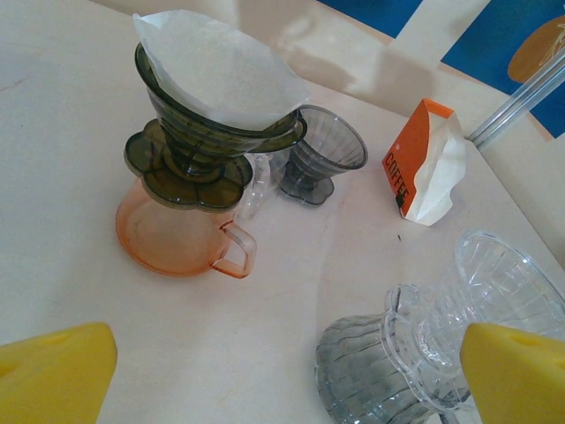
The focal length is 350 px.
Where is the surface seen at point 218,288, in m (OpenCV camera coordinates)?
(-0.059, 0.070, 0.315)

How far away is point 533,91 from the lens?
794 mm

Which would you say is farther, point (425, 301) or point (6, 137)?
point (6, 137)

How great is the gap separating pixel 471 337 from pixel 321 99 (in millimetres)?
606

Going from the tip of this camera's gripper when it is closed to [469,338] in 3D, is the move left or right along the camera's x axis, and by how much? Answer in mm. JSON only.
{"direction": "right", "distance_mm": 47}

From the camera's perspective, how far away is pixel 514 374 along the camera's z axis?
0.241ft

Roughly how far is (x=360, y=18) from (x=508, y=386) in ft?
2.167

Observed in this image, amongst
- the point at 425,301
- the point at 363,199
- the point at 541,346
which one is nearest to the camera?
the point at 541,346

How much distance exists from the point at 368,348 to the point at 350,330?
0.030 meters

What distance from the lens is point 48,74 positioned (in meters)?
0.379

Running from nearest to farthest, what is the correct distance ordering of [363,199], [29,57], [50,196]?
1. [50,196]
2. [29,57]
3. [363,199]

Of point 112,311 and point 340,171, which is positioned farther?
point 340,171

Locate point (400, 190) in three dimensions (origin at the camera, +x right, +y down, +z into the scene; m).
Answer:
(0.181, -0.033, 0.534)

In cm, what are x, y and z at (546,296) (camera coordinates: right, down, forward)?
(16.9, 5.5, 22.1)

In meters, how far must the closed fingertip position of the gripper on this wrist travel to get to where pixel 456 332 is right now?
0.169

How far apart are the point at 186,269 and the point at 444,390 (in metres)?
0.218

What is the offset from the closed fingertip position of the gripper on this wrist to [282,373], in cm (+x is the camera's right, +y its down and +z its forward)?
(-0.2, 10.2, 20.0)

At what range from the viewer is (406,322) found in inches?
9.85

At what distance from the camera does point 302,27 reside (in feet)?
1.979

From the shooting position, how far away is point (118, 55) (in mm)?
454

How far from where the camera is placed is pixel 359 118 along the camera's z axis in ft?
2.181

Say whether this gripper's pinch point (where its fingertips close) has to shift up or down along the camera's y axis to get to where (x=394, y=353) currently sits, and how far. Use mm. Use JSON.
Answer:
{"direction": "down", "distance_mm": 63}

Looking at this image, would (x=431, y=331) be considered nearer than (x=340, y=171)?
Yes

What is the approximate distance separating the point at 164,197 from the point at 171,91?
7.8 centimetres

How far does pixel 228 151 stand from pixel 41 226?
0.177 m

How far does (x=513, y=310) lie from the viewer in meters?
0.223

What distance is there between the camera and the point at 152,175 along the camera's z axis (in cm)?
24.1
